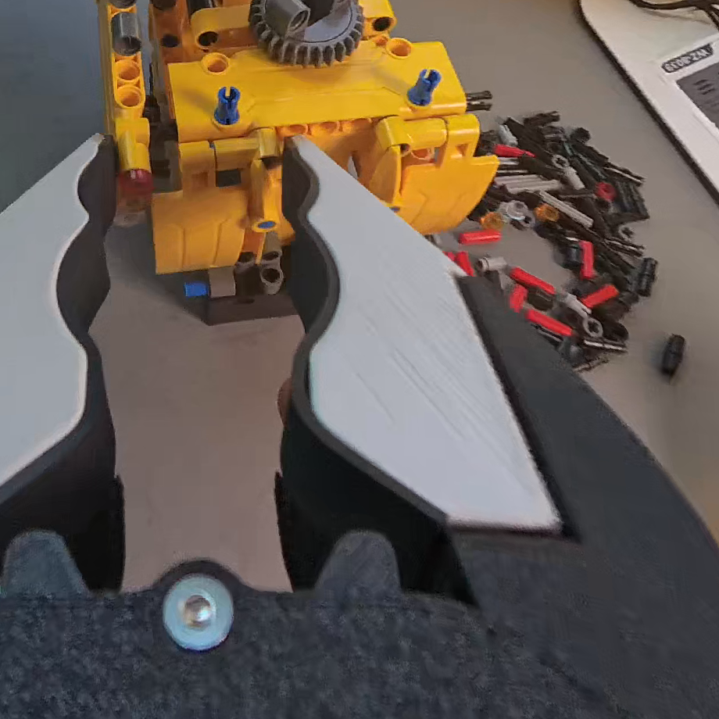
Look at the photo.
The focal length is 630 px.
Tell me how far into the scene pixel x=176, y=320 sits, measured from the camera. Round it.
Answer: It's about 0.22 meters away.
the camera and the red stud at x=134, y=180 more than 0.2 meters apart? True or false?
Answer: False
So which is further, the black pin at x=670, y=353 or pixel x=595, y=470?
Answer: The black pin at x=670, y=353 is deeper.
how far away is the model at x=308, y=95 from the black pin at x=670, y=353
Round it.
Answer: The distance is about 0.18 meters.
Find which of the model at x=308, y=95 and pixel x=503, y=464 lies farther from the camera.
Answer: The model at x=308, y=95 is deeper.
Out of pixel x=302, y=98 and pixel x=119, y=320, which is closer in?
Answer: That's pixel x=302, y=98.
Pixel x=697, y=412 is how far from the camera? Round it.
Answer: Its depth is about 0.27 meters.
